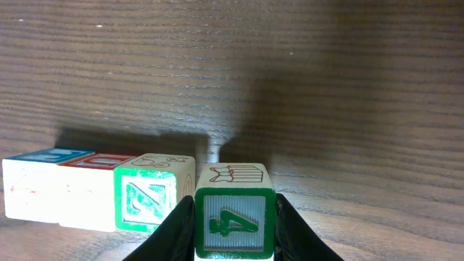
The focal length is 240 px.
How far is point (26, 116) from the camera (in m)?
0.143
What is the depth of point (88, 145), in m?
0.140
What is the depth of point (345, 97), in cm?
11.7
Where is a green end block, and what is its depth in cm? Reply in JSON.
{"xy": [234, 210], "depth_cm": 8.3}
